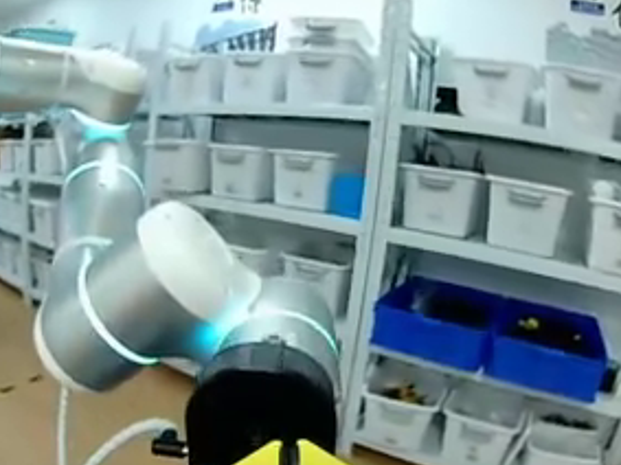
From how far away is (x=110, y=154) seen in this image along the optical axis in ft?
1.78

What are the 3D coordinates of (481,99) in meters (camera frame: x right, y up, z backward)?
(0.602, 0.477, -1.516)

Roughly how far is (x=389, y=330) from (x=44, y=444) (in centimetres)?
144.7

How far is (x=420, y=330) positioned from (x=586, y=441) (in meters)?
0.89

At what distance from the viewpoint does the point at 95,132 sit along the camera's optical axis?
0.58m

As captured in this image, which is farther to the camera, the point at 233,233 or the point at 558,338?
the point at 233,233

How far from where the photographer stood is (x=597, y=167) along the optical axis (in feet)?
5.26

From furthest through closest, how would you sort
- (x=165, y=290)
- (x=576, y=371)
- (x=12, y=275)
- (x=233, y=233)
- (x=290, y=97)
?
(x=12, y=275)
(x=233, y=233)
(x=290, y=97)
(x=576, y=371)
(x=165, y=290)

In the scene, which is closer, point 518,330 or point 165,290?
point 165,290

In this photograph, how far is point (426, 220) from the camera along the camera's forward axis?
1.61 metres

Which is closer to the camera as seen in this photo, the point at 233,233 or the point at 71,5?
the point at 233,233

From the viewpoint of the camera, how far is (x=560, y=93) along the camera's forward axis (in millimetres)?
1335

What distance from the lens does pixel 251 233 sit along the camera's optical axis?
2.50m

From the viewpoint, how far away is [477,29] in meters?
1.89

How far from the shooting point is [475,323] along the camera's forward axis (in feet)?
5.52

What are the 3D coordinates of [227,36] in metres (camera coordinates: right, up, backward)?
(-0.477, 1.168, -2.537)

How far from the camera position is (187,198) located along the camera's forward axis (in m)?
2.04

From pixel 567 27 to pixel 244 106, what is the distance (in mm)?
1478

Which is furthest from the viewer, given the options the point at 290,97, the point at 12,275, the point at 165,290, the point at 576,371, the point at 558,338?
the point at 12,275

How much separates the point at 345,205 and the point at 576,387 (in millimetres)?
1068

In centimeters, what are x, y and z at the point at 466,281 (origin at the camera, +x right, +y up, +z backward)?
(71.4, -21.5, -203.1)

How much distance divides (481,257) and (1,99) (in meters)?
1.42
